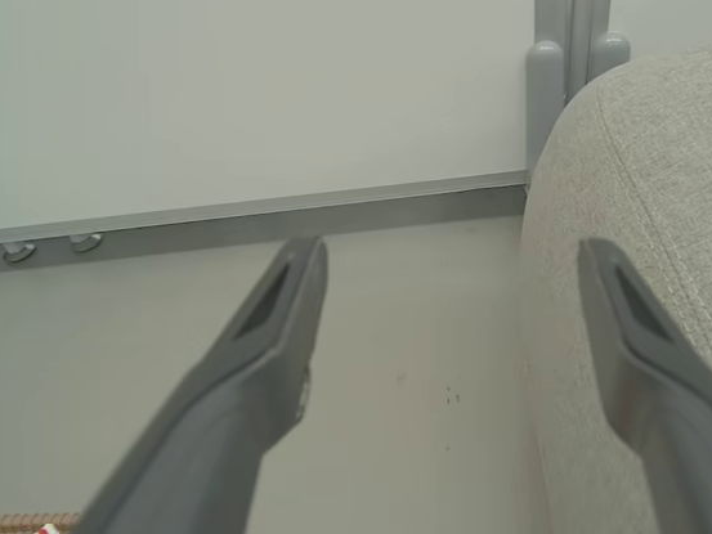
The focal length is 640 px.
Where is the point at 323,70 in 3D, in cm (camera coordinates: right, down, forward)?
(-3.3, -20.4, 64.5)

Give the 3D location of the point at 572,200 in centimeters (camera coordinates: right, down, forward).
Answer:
(11.6, -3.5, 32.7)

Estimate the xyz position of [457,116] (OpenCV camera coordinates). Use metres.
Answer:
(0.112, -0.166, 0.676)

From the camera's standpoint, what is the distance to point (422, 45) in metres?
0.62

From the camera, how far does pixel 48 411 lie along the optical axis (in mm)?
684

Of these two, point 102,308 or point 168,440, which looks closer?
point 168,440

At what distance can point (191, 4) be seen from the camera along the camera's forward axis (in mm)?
605

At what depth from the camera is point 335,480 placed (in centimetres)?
56.5

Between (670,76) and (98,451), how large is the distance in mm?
585

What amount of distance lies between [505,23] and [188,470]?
0.62 m

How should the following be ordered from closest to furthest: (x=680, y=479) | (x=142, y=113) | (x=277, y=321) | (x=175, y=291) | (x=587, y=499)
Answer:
(x=680, y=479) < (x=277, y=321) < (x=587, y=499) < (x=142, y=113) < (x=175, y=291)

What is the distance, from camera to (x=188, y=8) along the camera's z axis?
1.995ft

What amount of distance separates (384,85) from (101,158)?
32.8cm

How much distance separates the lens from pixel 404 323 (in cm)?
67.9

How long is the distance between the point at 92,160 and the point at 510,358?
505mm

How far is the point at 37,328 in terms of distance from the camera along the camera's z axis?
77.9 cm

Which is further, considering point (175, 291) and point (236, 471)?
point (175, 291)

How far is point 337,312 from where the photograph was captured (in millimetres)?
708

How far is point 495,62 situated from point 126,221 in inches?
18.61

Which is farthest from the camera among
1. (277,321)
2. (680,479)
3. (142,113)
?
(142,113)

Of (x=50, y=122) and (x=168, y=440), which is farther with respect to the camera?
(x=50, y=122)

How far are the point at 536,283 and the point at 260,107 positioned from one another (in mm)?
413

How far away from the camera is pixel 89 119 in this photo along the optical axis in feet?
2.28
